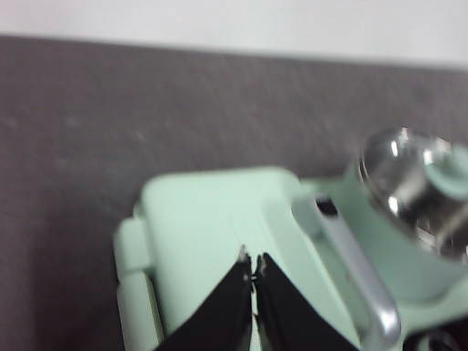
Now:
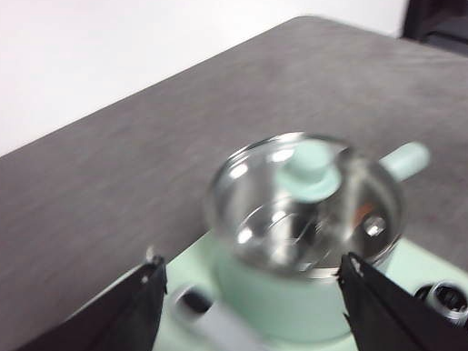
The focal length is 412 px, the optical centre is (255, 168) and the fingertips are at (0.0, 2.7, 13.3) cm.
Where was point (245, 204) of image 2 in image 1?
[387, 170]
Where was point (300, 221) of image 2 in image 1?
[420, 201]
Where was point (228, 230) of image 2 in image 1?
[370, 179]
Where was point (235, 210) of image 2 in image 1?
[376, 171]
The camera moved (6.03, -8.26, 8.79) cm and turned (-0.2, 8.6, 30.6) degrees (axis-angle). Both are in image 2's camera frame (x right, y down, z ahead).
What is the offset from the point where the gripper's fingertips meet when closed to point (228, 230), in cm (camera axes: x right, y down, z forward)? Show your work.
Same point in image 1: (370, 179)
Lens distortion: small
Without the rotation = (370, 179) rotated by (0.2, -8.6, -30.6) degrees = (298, 135)
Disparity in y = 135 - 230 = -95 px
Pixels from centre = 135 - 168 = -33 px
Depth = (focal length · move down - pixels from centre · move ahead) / disparity = (412 · (-8.26) - (-33) · 8.79) / (-95) = (-3403.12 - (-290.07)) / (-95) = -3113.05 / (-95) = 32.8 cm
Right of the camera = (x - centre x) · depth / focal length = (228 - 255) · 32.8 / 412 = -2.1 cm
Down from the camera = (y - centre y) · depth / focal length = (230 - 168) · 32.8 / 412 = 4.9 cm
From the fingertips = (right, down, depth) - fingertips = (-2.1, 4.9, 32.8) - (0.0, 2.7, 13.3) = (-2.1, 2.2, 19.5) cm
Would the fingertips close on that exact spot? no
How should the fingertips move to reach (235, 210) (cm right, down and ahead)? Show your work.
Same point in image 1: (376, 171)
Lens distortion: small
Without the rotation = (376, 171) rotated by (0.2, -8.6, -30.6) degrees = (299, 125)
Disparity in y = 125 - 210 = -85 px
Pixels from centre = 125 - 168 = -43 px
Depth = (focal length · move down - pixels from centre · move ahead) / disparity = (412 · (-8.26) - (-43) · 8.79) / (-85) = (-3403.12 - (-377.97)) / (-85) = -3025.15 / (-85) = 35.6 cm
Right of the camera = (x - centre x) · depth / focal length = (235 - 255) · 35.6 / 412 = -1.7 cm
Down from the camera = (y - centre y) · depth / focal length = (210 - 168) · 35.6 / 412 = 3.6 cm
From the fingertips = (right, down, depth) - fingertips = (-1.7, 3.6, 35.6) - (0.0, 2.7, 13.3) = (-1.7, 0.9, 22.3) cm
Would the fingertips close on that exact spot? no
